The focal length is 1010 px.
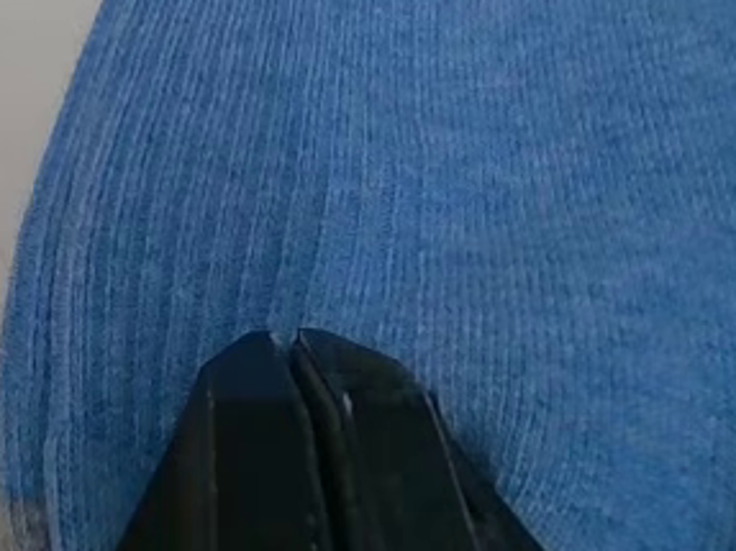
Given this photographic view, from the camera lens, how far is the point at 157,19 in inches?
4.58

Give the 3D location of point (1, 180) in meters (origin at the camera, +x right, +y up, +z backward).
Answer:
(-0.042, 0.011, -0.113)

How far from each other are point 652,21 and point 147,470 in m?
0.08

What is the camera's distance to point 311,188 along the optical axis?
0.11m

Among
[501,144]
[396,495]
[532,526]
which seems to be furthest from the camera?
[501,144]

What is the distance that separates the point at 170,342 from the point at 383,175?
3.0 cm

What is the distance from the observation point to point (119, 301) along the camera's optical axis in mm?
97

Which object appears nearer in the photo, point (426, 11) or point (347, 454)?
point (347, 454)

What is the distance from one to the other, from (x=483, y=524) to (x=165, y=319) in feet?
0.13

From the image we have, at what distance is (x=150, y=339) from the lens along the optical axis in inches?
3.76

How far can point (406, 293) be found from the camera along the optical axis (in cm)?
10.3

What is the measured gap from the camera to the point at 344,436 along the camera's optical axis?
0.239 feet

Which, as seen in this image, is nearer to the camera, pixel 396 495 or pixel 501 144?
pixel 396 495

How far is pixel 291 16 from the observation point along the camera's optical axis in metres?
0.12

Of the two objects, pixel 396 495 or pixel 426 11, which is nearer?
pixel 396 495

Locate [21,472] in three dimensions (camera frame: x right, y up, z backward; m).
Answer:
(-0.032, -0.018, -0.091)

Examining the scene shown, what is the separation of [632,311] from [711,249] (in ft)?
0.04

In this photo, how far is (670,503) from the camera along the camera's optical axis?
0.311 ft

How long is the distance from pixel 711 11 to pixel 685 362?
5.0 centimetres

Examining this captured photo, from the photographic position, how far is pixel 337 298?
101mm

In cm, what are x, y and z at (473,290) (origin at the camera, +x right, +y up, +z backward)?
(1.0, -0.1, -10.3)

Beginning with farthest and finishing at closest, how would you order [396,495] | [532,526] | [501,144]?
[501,144] > [532,526] > [396,495]
